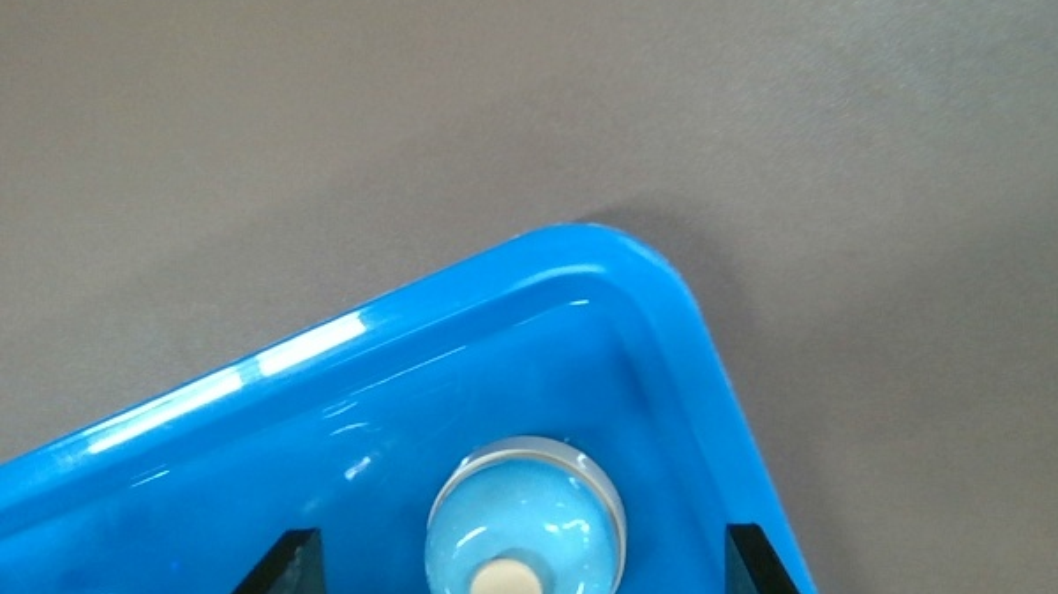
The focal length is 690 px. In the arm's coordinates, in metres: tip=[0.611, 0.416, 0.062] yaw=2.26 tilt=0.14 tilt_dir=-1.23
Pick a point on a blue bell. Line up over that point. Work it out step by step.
Blue bell: at (528, 545)
Where the gripper would land: (546, 486)
Offset right in the image ≈ -0.004 m
Offset up in the image ≈ -0.014 m
Image right, in the arm's axes = (cos(yaw), sin(yaw)) = (cos(2.26), sin(2.26)) = (-0.636, 0.772)
Image up, in the arm's axes = (-sin(yaw), cos(yaw)) = (-0.772, -0.636)
Move = offset right × image right + offset up × image up = -0.004 × (-0.636, 0.772) + (-0.014) × (-0.772, -0.636) = (0.013, 0.006) m
Goal = tip + move = (0.611, 0.416) + (0.013, 0.006) = (0.624, 0.422) m
Distance to move = √(0.013² + 0.006²) = 0.014 m
Already lined up (within 0.02 m)? 0.014 < 0.02, so yes
